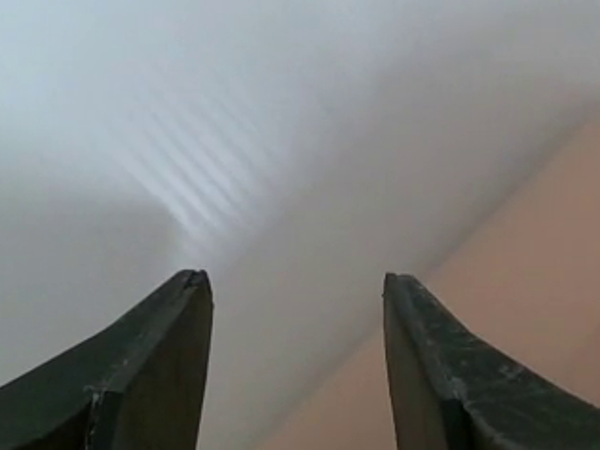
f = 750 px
- deeper of pixel (445, 382) and pixel (112, 114): pixel (112, 114)
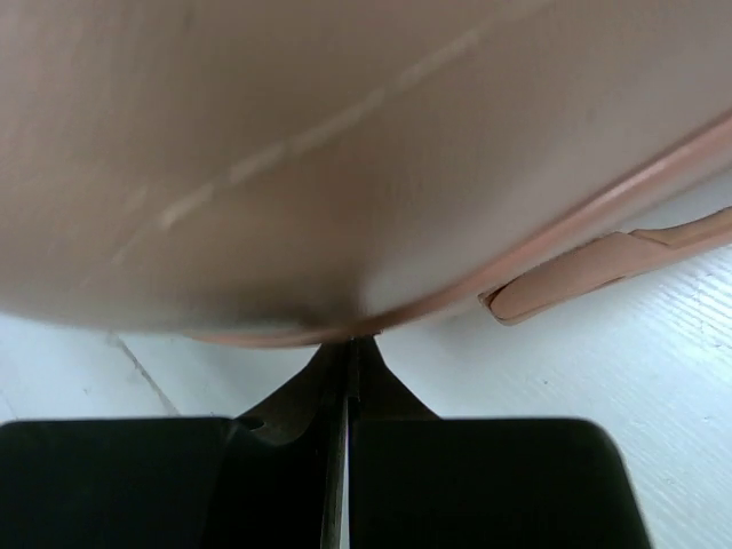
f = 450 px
- deeper of pixel (140, 391) and pixel (402, 445): pixel (140, 391)
